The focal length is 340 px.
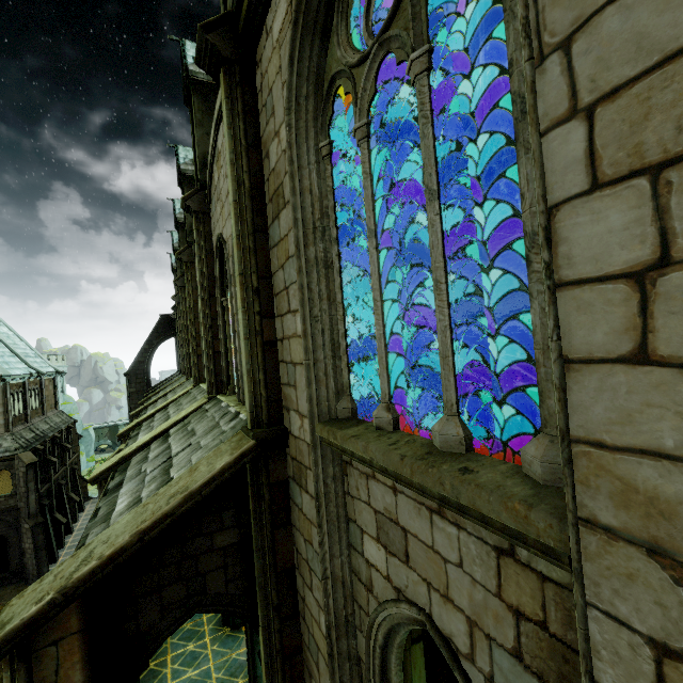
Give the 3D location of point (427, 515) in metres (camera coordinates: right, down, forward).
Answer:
(0.75, 1.52, 2.97)

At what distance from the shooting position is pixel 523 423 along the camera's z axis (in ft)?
72.7

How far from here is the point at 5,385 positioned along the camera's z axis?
2484 cm

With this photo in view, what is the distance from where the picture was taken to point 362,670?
429 cm

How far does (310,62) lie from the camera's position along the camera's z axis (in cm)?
422

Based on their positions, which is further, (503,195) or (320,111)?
(503,195)

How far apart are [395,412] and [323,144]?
3389mm

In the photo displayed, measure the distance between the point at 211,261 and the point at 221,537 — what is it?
8154 millimetres

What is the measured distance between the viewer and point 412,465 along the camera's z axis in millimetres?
2631

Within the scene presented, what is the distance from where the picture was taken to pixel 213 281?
35.3ft

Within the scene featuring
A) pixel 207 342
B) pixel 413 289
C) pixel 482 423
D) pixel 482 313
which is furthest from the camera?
pixel 413 289

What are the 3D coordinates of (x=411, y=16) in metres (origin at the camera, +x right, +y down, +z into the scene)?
(0.57, -2.66, 2.79)

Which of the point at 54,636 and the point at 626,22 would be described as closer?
the point at 626,22

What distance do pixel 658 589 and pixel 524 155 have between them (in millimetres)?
2187

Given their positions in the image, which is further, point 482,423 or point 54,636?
point 482,423

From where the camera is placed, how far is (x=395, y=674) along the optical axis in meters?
3.92

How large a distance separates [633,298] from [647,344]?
0.18m

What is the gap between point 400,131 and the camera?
5324mm

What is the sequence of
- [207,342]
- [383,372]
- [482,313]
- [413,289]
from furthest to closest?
[413,289] → [482,313] → [207,342] → [383,372]

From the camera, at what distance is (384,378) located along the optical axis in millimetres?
3547

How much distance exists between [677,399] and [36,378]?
138 ft

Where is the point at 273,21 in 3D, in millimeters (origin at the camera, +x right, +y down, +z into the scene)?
(-915, -4314, 4609)

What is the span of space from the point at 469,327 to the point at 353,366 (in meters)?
21.8
